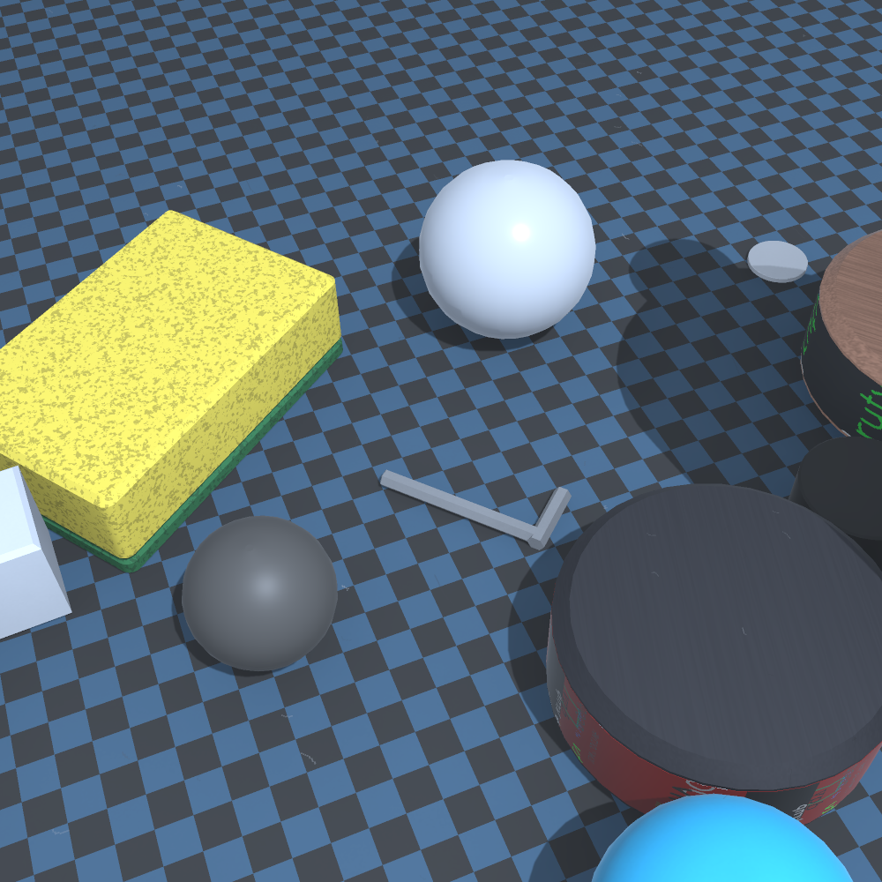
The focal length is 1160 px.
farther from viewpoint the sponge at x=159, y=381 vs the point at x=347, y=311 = the point at x=347, y=311
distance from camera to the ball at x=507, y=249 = 34.5 centimeters
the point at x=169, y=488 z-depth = 32.5 centimeters
